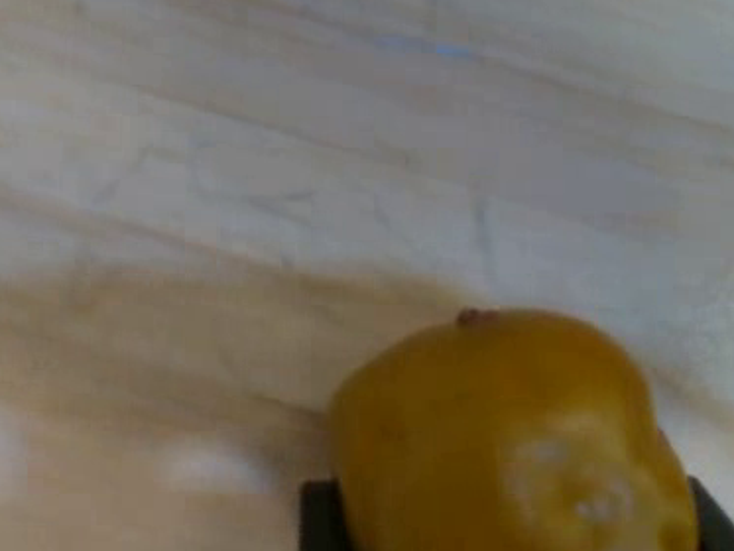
Give a pixel on a yellow fruit, and its distance along the optical axis in mm. Answer: (x=516, y=496), 153 mm
